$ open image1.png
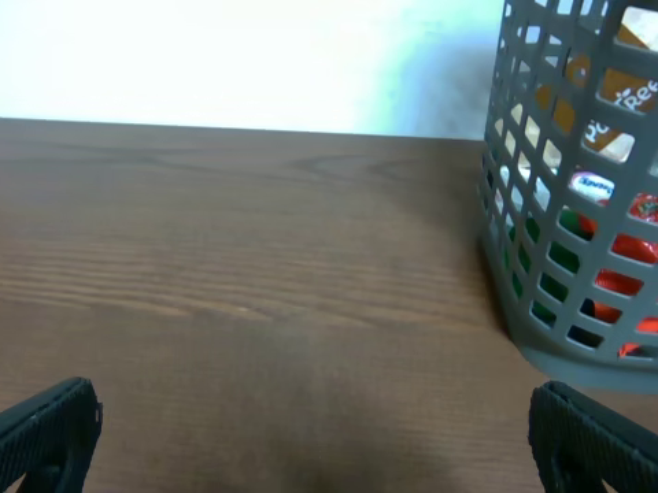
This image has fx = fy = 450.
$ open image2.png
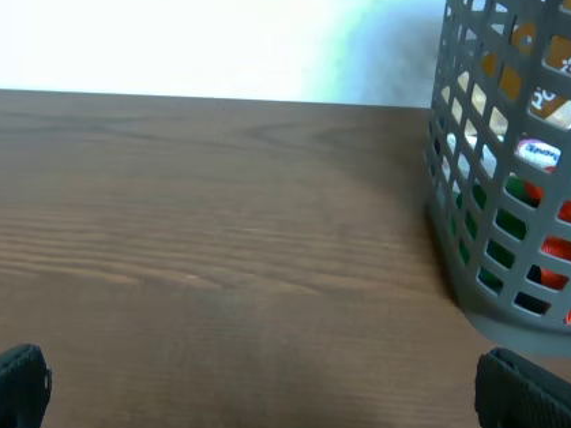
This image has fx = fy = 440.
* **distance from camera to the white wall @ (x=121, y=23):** 55.3 centimeters.
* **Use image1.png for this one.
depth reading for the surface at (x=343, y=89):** 57.9 centimeters.
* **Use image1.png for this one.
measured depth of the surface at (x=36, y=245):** 38.4 centimeters.
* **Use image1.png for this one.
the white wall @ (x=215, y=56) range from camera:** 55.8 centimeters.
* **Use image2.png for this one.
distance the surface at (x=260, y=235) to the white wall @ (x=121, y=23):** 36.6 centimeters.
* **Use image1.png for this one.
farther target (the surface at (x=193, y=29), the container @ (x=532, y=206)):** The surface at (x=193, y=29).
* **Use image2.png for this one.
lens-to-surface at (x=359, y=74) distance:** 59.1 centimeters.
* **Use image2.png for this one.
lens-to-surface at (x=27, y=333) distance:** 28.2 centimeters.
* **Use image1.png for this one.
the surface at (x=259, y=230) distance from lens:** 41.9 centimeters.
